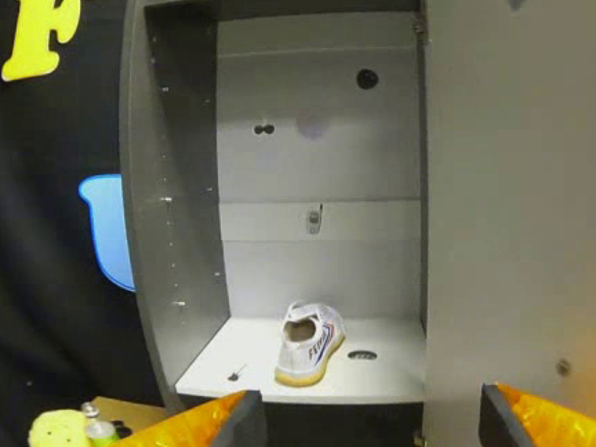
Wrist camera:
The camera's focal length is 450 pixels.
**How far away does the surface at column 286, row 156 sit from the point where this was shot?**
0.759 m

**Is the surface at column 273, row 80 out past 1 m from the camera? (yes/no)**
No

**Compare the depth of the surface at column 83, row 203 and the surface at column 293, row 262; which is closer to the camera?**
The surface at column 293, row 262

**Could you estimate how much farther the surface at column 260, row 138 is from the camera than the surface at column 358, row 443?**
0.115 m

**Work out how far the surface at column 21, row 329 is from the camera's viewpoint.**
0.940 m

